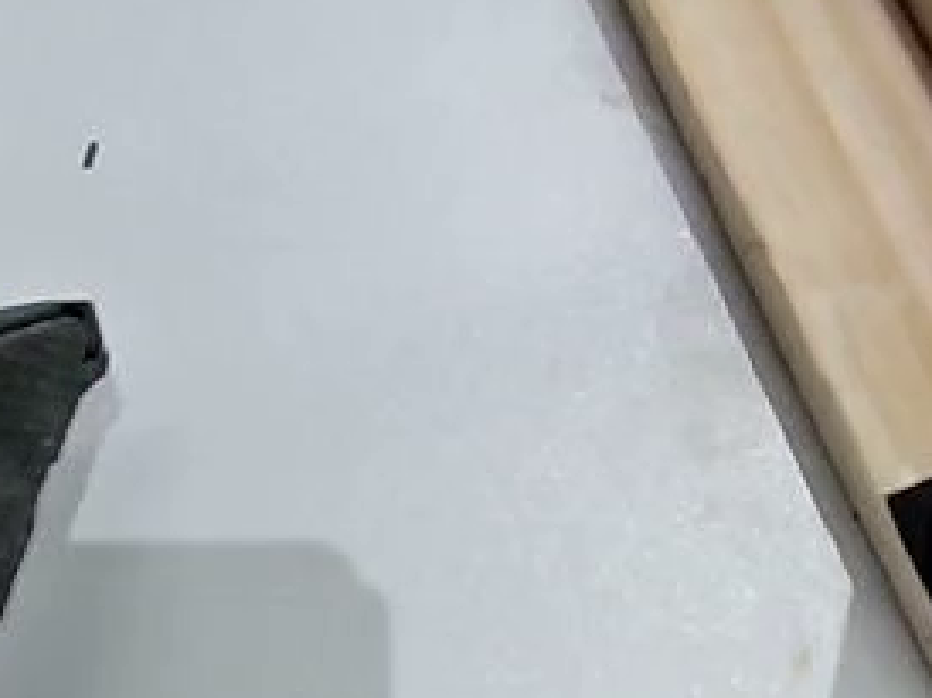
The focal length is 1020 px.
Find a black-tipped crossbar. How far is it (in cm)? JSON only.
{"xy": [818, 148], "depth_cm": 10.8}
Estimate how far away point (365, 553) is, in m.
0.105
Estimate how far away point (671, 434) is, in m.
0.108
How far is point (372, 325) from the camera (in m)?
0.112
